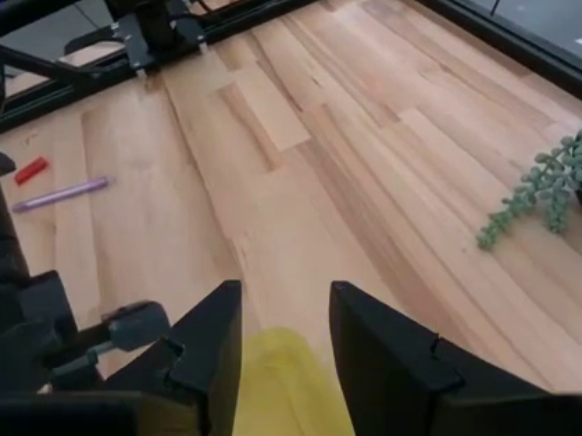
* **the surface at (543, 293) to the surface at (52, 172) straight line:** 22.7 inches
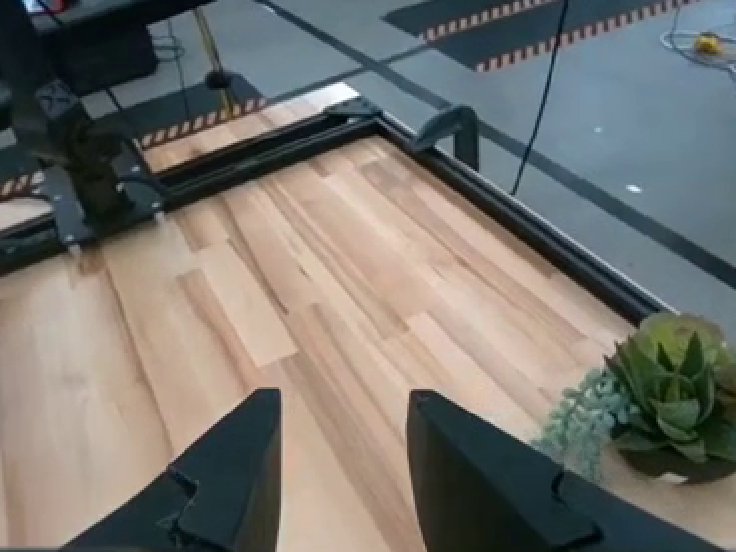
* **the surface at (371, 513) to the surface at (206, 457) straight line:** 16.0 inches
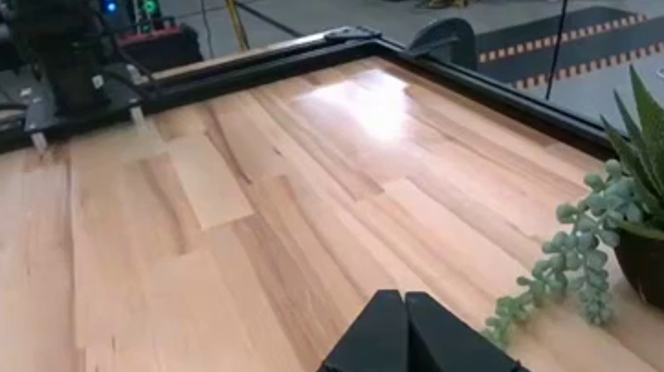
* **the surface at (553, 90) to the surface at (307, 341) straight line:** 117.0 inches
